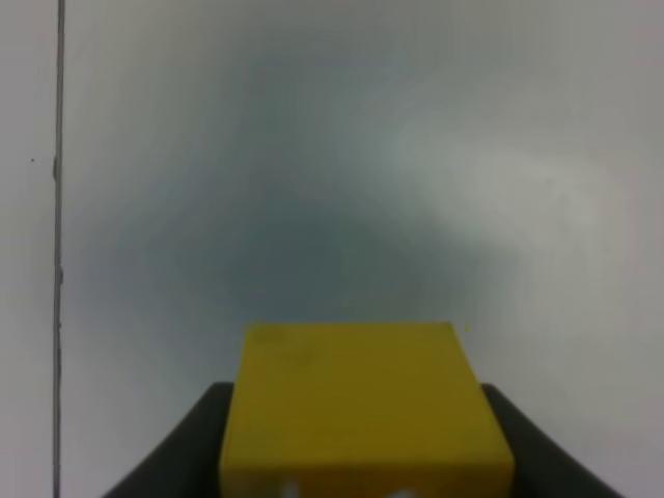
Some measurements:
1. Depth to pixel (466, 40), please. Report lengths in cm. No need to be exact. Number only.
23
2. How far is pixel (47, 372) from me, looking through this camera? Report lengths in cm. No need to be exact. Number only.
27
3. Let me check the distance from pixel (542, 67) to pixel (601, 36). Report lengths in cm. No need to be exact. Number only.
2
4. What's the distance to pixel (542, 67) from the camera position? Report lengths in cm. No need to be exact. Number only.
23
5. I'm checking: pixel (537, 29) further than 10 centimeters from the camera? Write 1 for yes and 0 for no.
1
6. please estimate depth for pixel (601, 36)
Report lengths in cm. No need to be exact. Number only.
23
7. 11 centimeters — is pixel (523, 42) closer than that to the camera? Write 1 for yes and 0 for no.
0
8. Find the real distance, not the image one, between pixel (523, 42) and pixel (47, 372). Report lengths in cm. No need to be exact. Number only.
23
